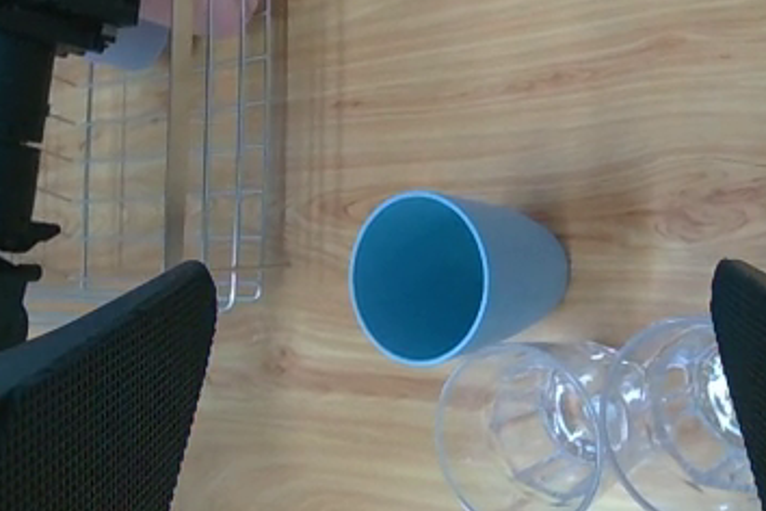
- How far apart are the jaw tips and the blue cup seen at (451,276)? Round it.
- roughly 30 centimeters
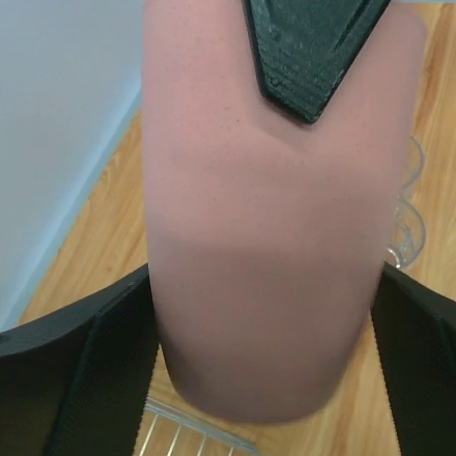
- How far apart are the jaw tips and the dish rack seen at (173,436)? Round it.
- roughly 36 centimeters
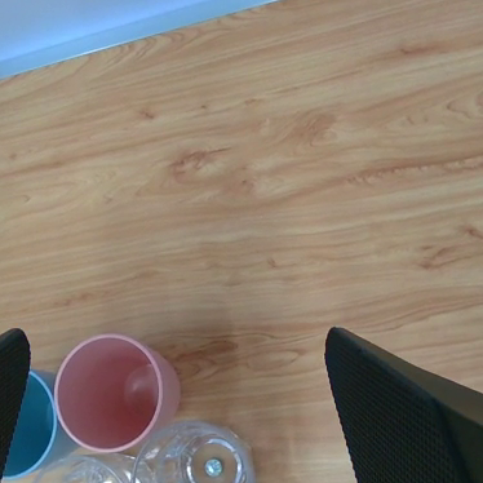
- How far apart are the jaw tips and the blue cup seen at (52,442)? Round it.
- roughly 22 centimeters
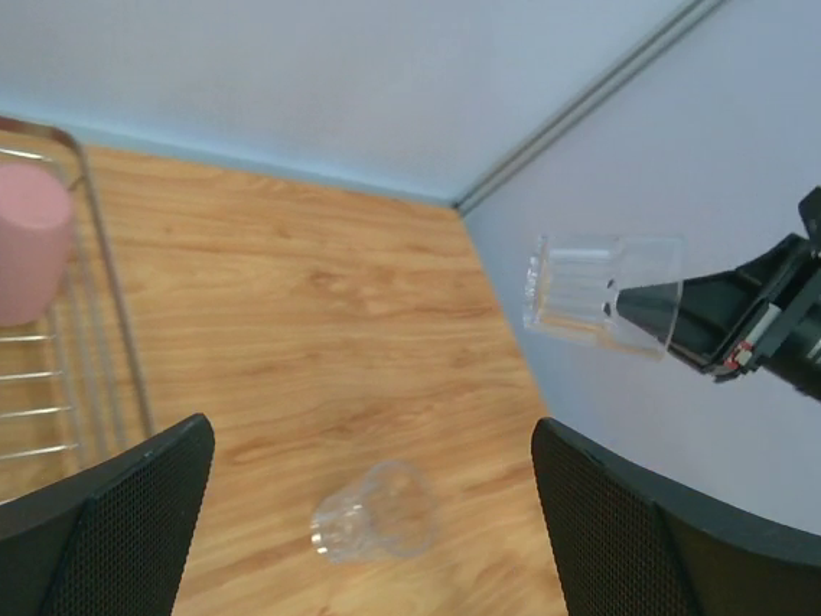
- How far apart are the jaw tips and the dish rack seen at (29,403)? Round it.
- roughly 38 centimeters
